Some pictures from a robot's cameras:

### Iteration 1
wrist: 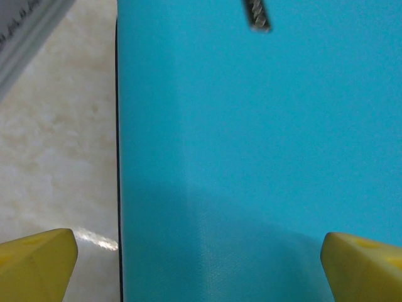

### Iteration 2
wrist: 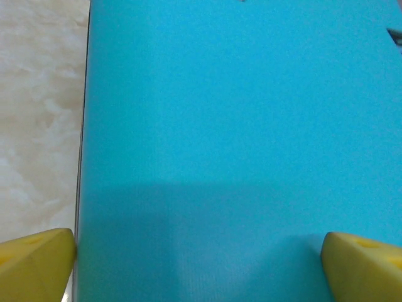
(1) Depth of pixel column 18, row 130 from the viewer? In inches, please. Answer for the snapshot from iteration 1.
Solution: 11.9 in
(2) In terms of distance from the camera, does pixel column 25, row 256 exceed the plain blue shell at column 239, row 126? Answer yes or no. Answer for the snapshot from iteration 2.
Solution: no
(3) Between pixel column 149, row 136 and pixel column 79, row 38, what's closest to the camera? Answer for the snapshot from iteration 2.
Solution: pixel column 149, row 136
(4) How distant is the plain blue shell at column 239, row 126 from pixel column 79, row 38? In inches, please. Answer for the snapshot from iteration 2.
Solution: 13.8 in
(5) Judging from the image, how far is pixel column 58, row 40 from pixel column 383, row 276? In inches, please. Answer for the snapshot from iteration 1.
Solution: 17.1 in
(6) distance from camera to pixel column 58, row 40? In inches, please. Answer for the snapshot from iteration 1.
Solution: 14.1 in
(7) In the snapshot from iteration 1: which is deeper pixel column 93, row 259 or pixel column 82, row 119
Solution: pixel column 82, row 119
